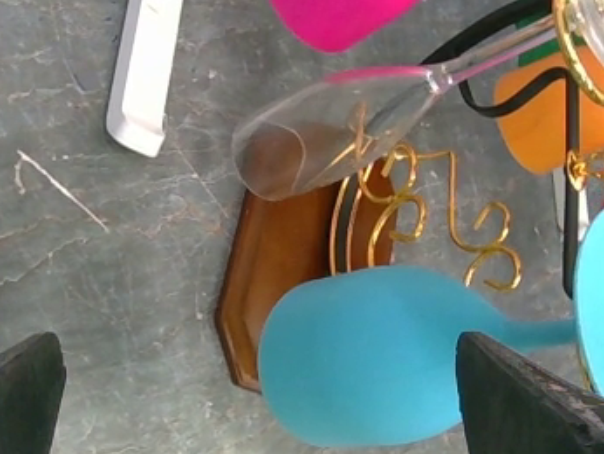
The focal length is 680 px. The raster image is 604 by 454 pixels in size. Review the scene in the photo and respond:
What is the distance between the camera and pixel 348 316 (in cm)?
28.0

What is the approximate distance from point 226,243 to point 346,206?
0.315ft

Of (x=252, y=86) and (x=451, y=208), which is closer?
(x=252, y=86)

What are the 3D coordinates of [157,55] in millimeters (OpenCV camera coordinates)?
(-90, -107, 425)

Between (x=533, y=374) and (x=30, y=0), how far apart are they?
1.271ft

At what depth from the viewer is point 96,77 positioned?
422 millimetres

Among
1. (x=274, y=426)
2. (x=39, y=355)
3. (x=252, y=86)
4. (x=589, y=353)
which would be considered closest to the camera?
(x=39, y=355)

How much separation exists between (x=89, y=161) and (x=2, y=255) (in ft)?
0.260

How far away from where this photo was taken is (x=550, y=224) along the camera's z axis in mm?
730

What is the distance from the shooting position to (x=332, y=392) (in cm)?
28.0

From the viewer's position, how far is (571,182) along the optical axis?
357 mm

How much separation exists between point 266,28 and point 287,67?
33 millimetres

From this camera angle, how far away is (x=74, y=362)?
37.7 centimetres

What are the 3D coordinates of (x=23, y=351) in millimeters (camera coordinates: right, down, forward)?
(-53, 24, 125)

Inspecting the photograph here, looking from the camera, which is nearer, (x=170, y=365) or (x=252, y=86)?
(x=170, y=365)

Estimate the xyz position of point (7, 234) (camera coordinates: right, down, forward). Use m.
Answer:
(-0.163, 0.004, 0.368)

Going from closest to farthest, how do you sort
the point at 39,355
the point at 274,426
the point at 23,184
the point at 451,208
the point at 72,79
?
the point at 39,355, the point at 23,184, the point at 72,79, the point at 274,426, the point at 451,208

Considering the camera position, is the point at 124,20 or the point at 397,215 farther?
the point at 397,215

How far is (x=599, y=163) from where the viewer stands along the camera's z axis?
484 mm

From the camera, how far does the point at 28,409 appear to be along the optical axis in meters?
0.124

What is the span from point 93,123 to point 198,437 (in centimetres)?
20.5

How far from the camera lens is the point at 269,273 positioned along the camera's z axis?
1.519 ft

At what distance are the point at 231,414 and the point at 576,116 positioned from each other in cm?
27.2
